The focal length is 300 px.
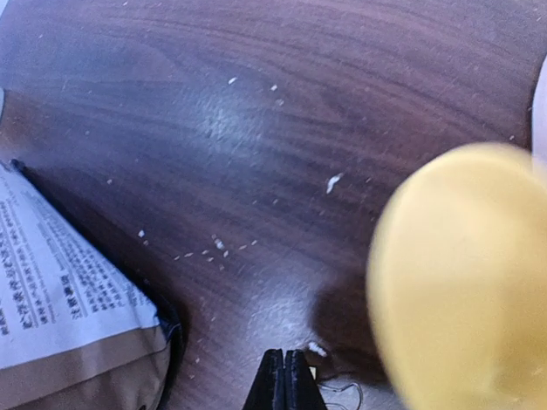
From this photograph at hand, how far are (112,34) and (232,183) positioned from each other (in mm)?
152

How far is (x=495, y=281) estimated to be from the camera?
0.088 meters

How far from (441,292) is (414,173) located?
0.151 ft

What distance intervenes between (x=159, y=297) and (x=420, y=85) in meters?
0.155

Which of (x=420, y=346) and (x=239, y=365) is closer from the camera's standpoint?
(x=420, y=346)

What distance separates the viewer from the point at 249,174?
125 mm

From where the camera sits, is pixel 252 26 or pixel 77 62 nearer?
pixel 252 26

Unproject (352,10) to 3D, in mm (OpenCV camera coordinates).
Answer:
(35, -87, 110)

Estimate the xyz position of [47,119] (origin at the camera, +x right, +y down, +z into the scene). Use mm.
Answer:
(-191, -72, 192)

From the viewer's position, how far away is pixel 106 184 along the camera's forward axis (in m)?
0.157

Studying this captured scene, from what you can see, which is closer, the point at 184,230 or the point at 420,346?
the point at 420,346

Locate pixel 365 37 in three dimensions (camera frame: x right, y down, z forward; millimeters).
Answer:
(39, -71, 108)

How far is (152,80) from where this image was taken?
14.7 centimetres

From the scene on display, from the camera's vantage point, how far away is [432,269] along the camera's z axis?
9.6 cm

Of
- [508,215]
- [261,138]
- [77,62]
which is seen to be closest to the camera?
[508,215]

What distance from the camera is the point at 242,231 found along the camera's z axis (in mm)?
126

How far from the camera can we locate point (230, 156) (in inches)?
5.04

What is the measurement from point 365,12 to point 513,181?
0.308 feet

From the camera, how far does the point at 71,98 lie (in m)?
0.179

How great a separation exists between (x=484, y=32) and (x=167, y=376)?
23.3 centimetres

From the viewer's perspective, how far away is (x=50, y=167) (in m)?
0.186

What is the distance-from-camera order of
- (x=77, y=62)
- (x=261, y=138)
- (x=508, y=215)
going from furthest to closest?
1. (x=77, y=62)
2. (x=261, y=138)
3. (x=508, y=215)

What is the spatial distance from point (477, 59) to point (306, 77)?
0.075 m
